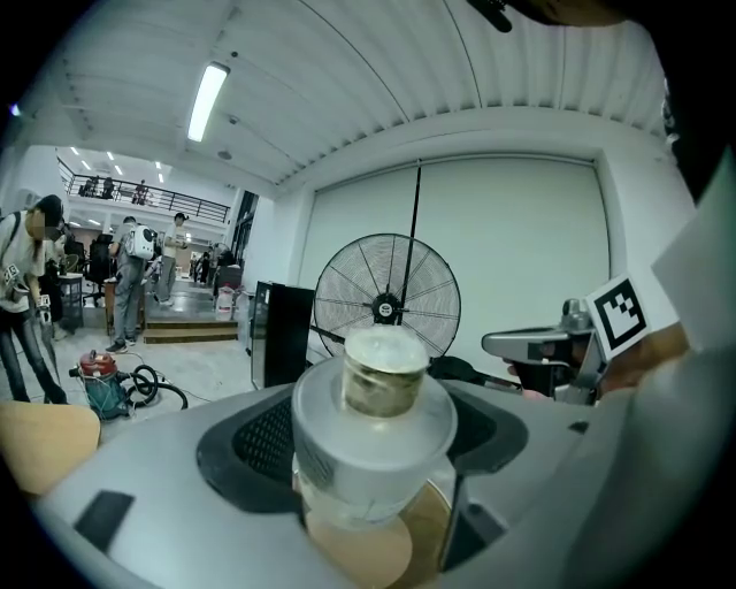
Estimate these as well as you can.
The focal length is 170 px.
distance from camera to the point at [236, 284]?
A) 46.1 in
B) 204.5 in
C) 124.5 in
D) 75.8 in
C) 124.5 in
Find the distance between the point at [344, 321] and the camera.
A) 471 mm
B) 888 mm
B) 888 mm
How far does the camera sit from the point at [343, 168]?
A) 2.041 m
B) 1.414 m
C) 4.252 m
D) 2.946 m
A) 2.041 m
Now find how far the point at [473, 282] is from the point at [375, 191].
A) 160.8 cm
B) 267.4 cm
A) 160.8 cm
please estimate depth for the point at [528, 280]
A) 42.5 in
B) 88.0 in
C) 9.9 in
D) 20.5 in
A) 42.5 in
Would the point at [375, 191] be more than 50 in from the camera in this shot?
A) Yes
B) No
A) Yes
